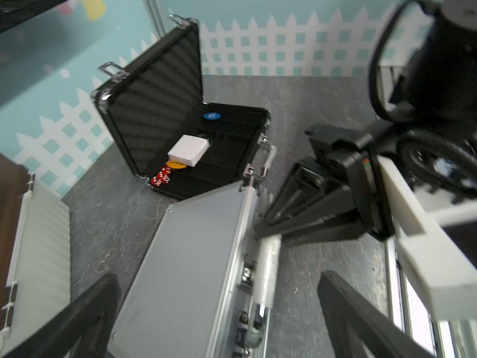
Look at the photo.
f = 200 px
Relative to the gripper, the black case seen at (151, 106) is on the left.
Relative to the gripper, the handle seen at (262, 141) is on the right.
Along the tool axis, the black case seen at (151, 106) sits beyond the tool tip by 36.2 centimeters.
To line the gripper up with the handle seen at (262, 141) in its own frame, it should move 10.5 centimeters right and 7.5 centimeters down.
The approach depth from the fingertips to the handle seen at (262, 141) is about 39.8 centimeters.
